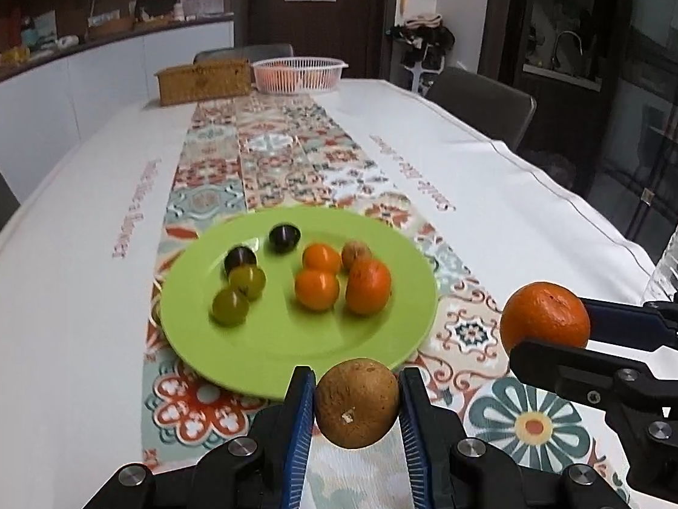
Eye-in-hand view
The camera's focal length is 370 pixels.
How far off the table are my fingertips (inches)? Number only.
3.9
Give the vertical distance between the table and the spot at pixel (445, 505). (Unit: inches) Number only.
5.3
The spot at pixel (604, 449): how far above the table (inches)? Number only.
0.0
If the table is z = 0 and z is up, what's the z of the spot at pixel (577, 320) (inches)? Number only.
4.7
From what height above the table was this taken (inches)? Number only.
8.3
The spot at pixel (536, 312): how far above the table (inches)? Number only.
4.6
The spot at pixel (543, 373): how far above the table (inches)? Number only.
4.3
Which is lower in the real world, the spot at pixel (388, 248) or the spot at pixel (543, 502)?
spot at pixel (388, 248)
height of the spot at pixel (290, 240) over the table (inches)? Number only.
0.8
